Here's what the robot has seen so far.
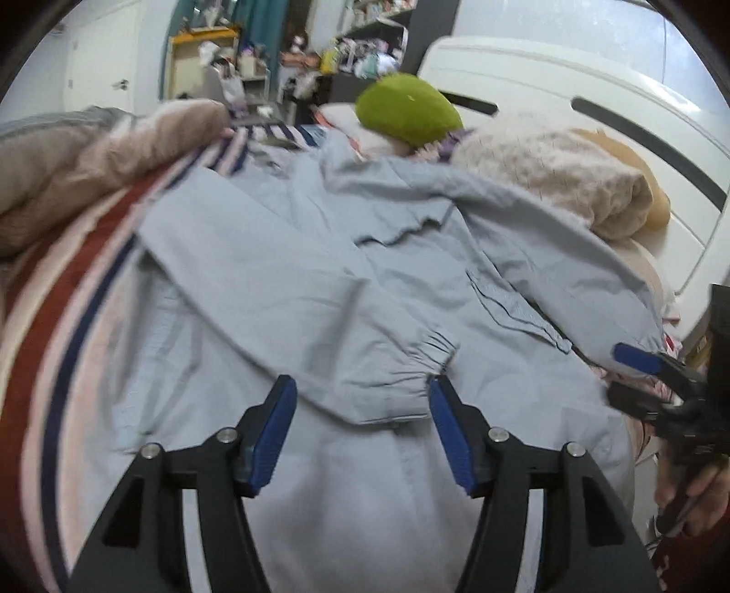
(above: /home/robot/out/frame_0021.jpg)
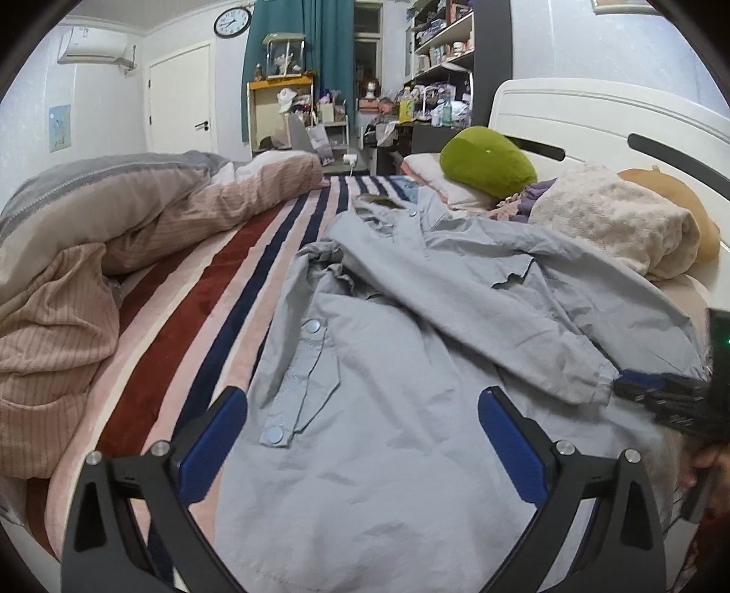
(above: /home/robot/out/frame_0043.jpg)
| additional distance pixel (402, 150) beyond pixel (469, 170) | 0.748 m |
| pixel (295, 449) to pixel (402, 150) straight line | 1.744 m |
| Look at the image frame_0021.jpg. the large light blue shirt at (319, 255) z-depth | 0.214 m |
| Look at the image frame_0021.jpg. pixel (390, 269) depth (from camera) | 0.308 m |
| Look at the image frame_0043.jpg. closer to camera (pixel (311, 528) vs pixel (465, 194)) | pixel (311, 528) |
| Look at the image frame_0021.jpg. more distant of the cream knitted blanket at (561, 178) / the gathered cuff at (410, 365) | the cream knitted blanket |
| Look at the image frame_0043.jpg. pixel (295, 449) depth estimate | 0.214 m |
